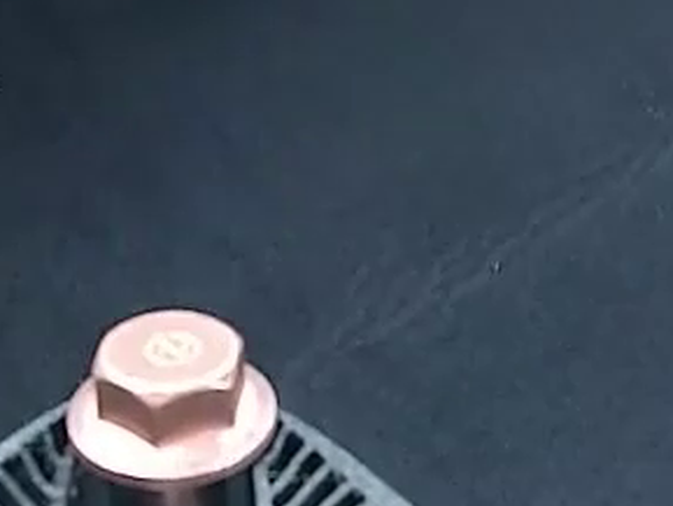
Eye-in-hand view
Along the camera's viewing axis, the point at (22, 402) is 28.0 cm out.
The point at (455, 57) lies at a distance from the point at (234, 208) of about 12.6 cm.
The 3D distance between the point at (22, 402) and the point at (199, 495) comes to 18.7 cm.
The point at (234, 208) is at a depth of 34.0 cm.
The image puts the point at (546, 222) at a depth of 38.3 cm.
